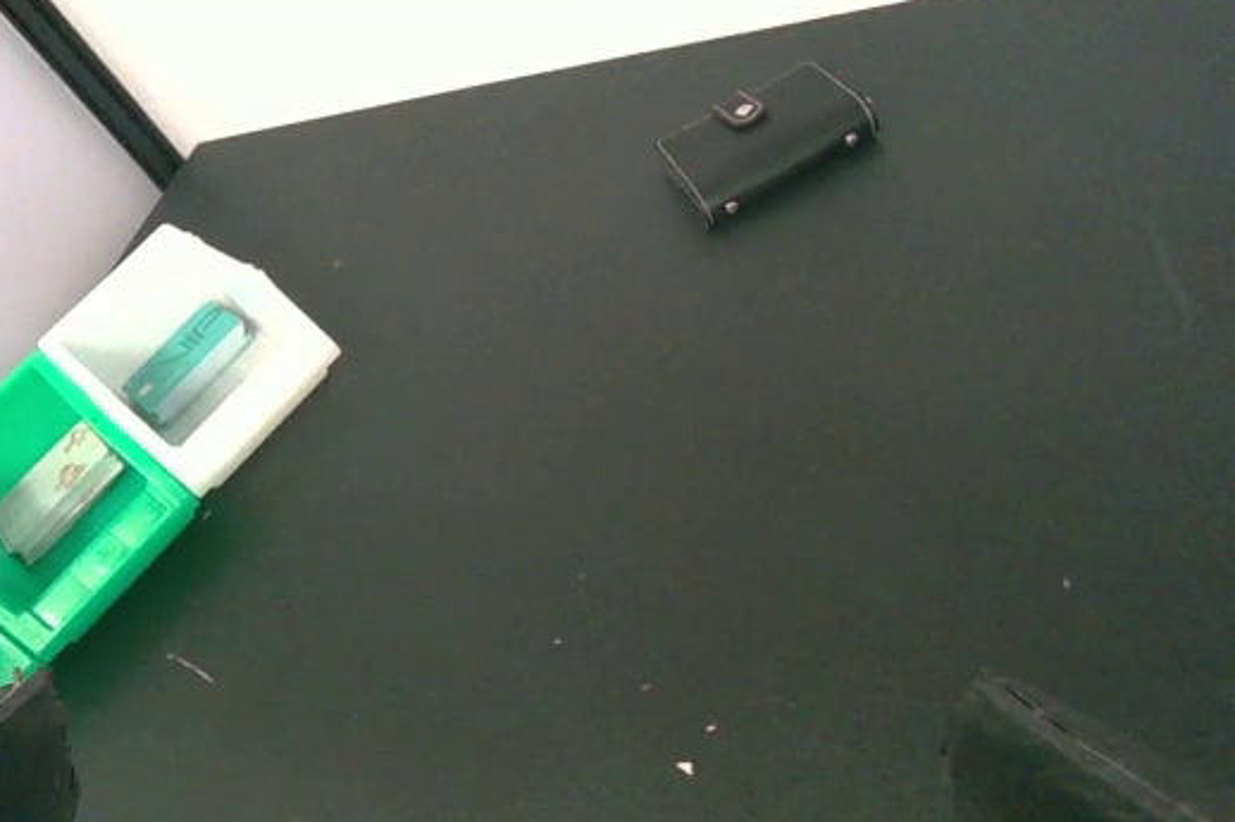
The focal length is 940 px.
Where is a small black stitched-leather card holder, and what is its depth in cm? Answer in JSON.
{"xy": [768, 132], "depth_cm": 52.2}
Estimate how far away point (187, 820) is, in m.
0.442
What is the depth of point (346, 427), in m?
0.561
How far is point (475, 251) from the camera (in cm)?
61.2
